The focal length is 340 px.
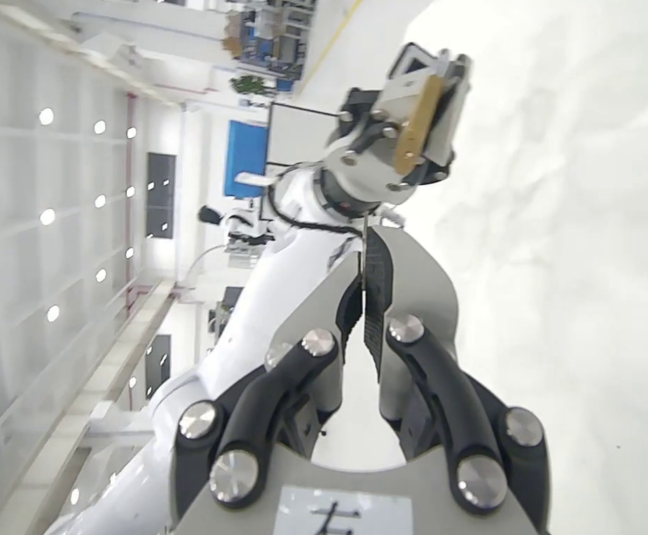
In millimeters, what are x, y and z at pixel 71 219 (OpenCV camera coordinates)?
(-3453, -659, 4670)

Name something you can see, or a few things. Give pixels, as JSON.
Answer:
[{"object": "key", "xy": [366, 233]}]

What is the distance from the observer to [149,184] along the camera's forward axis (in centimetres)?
599.5

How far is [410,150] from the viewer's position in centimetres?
16.4

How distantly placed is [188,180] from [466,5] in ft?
20.718

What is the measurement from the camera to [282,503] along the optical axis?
0.062m

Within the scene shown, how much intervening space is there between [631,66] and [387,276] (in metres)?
0.282

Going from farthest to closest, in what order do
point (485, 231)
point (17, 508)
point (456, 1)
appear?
point (17, 508)
point (456, 1)
point (485, 231)

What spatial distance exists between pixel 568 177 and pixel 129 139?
6.829 m

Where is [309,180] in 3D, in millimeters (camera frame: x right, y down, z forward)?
(-10, -80, 306)

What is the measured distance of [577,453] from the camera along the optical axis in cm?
26.3

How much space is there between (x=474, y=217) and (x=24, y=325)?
17.036ft

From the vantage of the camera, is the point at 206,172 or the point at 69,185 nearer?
the point at 69,185

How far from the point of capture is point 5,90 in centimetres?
329.6

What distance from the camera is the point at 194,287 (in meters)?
6.472

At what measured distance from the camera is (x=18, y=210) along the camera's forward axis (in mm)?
3721

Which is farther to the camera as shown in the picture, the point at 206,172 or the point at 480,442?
the point at 206,172

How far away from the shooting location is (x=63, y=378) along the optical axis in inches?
185.32
